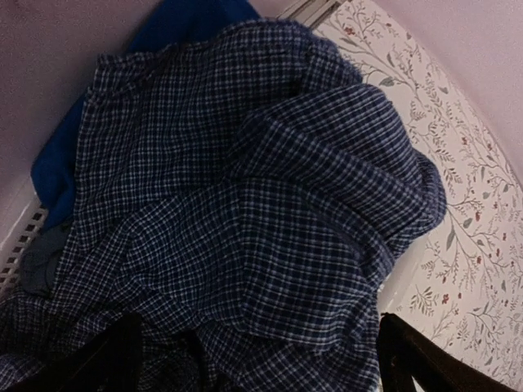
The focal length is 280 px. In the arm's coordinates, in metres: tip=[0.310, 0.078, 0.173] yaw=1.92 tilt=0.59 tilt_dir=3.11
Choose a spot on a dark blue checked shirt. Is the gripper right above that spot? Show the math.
Dark blue checked shirt: pixel (245, 213)
Going straight down, the gripper lands at: (233, 292)
Gap right in the picture ≈ 0.006 m
Gap up in the picture ≈ 0.047 m
Picture right, in the arm's axes = (cos(yaw), sin(yaw)) = (cos(1.92), sin(1.92)) = (-0.342, 0.940)
Picture up, in the arm's axes = (-sin(yaw), cos(yaw)) = (-0.940, -0.342)
Move = gap right · picture right + gap up · picture up = 0.006 · (-0.342, 0.940) + 0.047 · (-0.940, -0.342) = (-0.046, -0.010) m
Target = tip + move = (0.310, 0.078) + (-0.046, -0.010) = (0.264, 0.068) m
Distance to move = √((-0.046)² + (-0.010)²) = 0.047 m
Lined up (within 0.02 m)? 0.047 ≥ 0.02, so no
